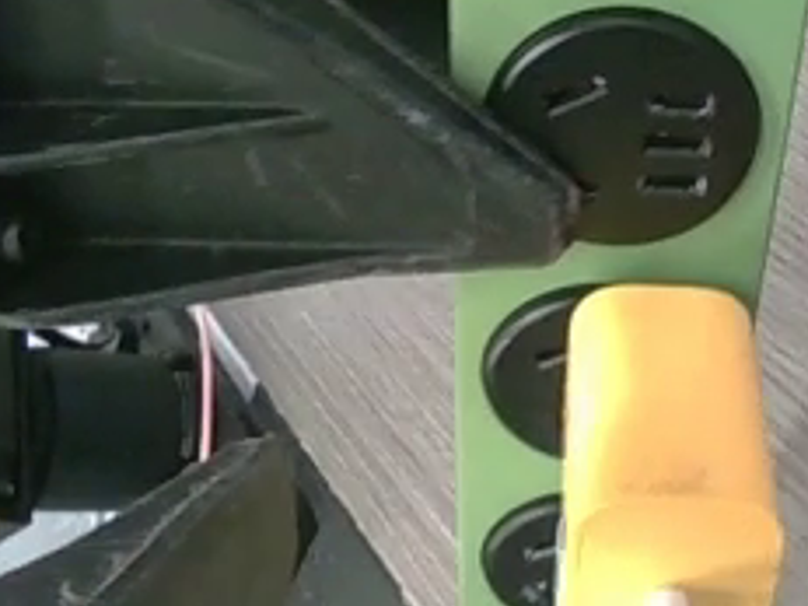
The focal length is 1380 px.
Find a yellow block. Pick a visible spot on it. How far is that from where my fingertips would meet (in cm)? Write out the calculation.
Where the fingertips would meet: at (574, 476), depth ~ 14.9 cm
Yellow block: at (669, 460), depth ~ 16.9 cm
Forward = object depth - fingertip depth = 16.9 - 14.9 = 2.0 cm
Right of the fingertips ~ 1.1 cm
Down from the fingertips ~ 0.1 cm
Total distance = sqrt(forward**2 + right**2 + down**2) = sqrt(2.0**2 + 1.1**2 + 0.1**2) = 2.3 cm
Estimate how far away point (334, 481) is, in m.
0.471
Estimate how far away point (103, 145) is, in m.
0.168
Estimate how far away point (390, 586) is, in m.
0.441
